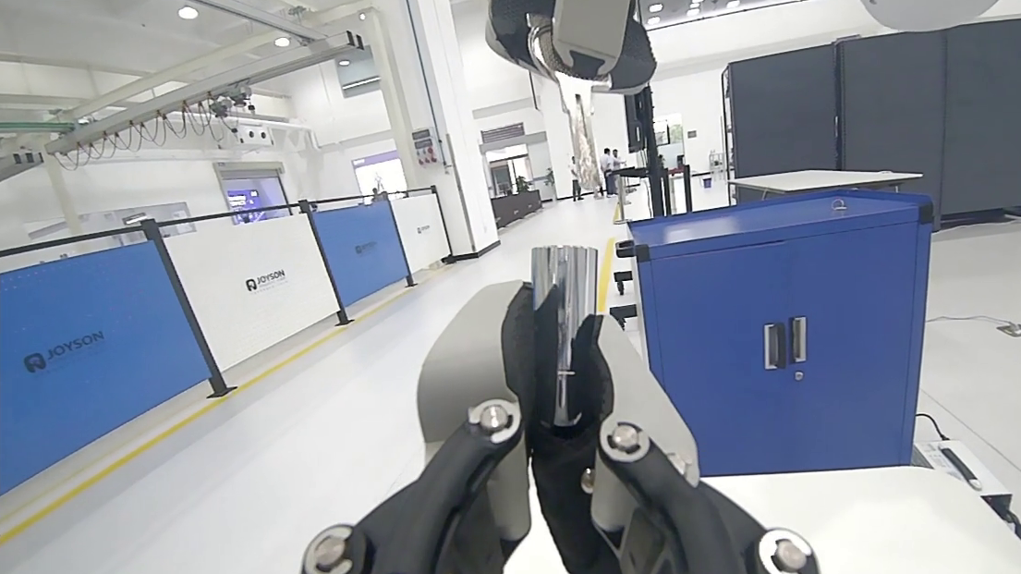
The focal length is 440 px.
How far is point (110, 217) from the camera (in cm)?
462.1
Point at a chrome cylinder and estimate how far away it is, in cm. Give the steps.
Position in the image: (562, 273)
Endpoints: (564, 246), (564, 426)
Size in pixels = 426 - 246 = 180 px
Actual size ≈ 4.9 cm
Depth = focal length · actual size / size in pixels = 440 · 4.9 / 180 = 12.0 cm
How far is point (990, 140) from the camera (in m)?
3.109
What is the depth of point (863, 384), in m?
1.015
